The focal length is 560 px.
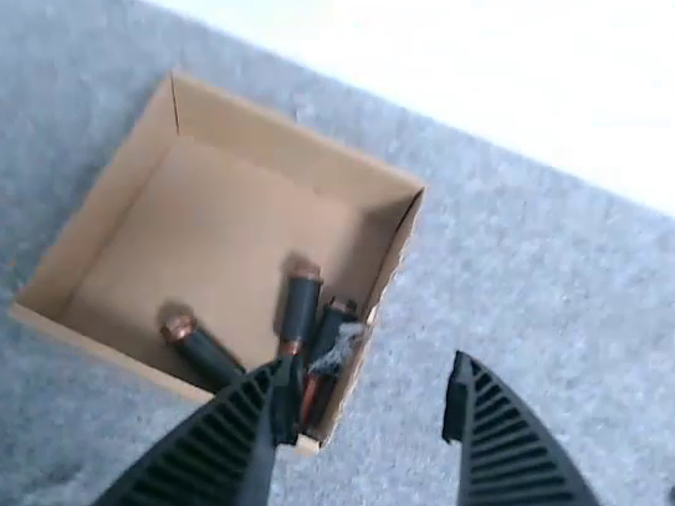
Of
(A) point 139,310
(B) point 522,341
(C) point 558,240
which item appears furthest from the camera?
(C) point 558,240

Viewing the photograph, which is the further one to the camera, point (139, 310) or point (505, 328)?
point (505, 328)

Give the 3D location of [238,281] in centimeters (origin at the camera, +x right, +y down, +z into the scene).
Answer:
(-5.7, 1.7, 32.3)

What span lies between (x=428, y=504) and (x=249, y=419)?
22.2 cm

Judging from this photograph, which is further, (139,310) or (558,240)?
(558,240)

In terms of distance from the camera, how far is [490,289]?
0.35 m

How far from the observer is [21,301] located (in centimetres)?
25.6

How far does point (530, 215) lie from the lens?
0.37 m

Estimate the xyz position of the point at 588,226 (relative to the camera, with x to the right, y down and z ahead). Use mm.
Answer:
(170, -18, 377)

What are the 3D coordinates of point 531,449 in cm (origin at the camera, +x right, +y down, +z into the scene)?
(3.2, 3.3, 9.3)

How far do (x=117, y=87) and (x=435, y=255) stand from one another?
22.8 centimetres

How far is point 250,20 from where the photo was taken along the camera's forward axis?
0.38 metres

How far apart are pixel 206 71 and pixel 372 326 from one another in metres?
0.21

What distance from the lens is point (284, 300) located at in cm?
32.3

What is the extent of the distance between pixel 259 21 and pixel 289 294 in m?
0.19

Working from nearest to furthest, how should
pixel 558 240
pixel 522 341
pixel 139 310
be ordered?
pixel 139 310 → pixel 522 341 → pixel 558 240

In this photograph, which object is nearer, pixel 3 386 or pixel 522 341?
pixel 3 386

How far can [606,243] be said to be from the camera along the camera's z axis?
37.4cm

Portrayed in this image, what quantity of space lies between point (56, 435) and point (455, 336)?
0.22 meters

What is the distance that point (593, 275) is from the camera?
0.36 meters

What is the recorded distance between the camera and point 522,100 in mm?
354

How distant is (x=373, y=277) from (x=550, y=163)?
0.519 ft

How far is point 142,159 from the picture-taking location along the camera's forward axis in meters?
0.32
